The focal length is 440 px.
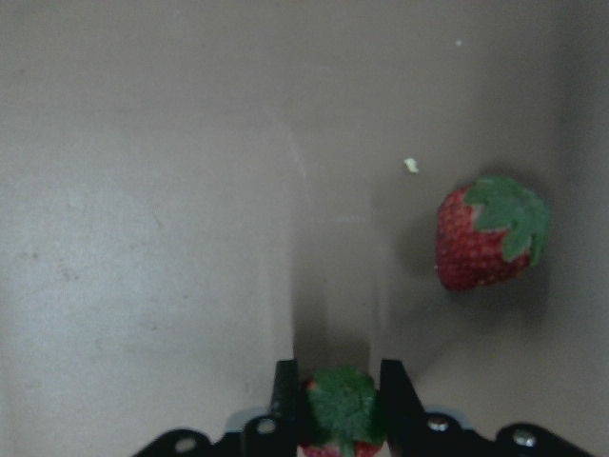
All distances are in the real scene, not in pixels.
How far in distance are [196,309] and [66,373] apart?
0.176 ft

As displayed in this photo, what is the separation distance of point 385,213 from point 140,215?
0.084 m

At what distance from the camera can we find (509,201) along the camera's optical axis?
0.126 m

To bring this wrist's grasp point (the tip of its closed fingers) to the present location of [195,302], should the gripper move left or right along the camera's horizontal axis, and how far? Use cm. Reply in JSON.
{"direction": "left", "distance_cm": 5.1}

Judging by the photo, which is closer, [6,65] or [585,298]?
[6,65]

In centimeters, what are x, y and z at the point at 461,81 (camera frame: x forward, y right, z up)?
(14.6, 5.1, 4.9)

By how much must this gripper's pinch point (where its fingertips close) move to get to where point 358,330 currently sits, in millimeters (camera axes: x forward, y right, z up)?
(0, 7, 21)

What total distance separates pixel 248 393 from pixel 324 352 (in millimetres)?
32

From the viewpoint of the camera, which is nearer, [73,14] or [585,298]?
[73,14]

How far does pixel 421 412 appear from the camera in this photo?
0.120 metres

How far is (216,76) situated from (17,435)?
0.493ft

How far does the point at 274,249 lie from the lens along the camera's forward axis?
15.4 centimetres

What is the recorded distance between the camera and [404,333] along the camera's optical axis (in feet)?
0.529

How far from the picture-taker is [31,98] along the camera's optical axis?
14.2 cm

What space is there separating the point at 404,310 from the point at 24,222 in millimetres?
135

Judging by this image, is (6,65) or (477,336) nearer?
(6,65)

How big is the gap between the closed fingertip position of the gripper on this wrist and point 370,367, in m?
0.014

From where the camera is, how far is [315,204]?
15.2cm

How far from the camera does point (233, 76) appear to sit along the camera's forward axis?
14.3cm

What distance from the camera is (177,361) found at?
0.160 m

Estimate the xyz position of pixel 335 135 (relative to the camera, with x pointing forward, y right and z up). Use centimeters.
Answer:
(14.8, 1.0, 3.1)

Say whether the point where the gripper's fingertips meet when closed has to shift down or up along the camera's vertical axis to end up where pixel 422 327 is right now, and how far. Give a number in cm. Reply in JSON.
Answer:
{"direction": "up", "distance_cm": 2.1}

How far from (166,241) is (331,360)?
73 mm

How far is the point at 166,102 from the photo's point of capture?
0.144m

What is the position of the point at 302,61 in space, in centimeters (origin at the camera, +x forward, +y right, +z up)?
(14.3, -0.1, 5.4)
